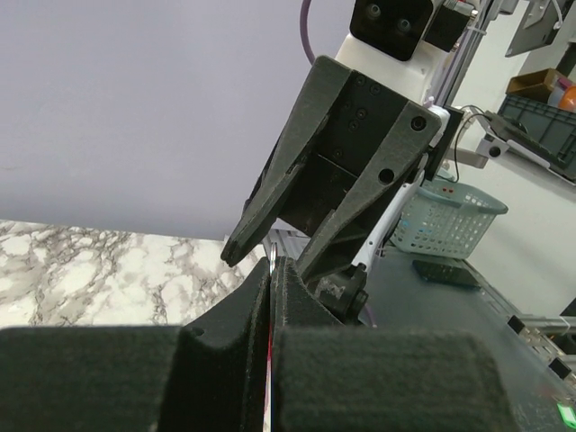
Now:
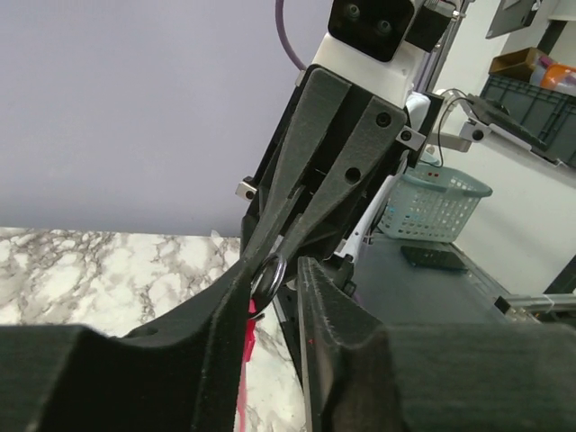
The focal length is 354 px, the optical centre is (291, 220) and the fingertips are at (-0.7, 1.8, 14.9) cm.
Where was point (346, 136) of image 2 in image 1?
[377, 136]
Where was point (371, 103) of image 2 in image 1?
[406, 107]
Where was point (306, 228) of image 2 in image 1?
[338, 224]
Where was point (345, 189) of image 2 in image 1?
[378, 189]
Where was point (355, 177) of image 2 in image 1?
[388, 178]
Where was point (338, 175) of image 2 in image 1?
[372, 176]
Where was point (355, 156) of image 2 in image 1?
[389, 157]
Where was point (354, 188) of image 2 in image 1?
[386, 189]
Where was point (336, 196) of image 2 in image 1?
[369, 195]
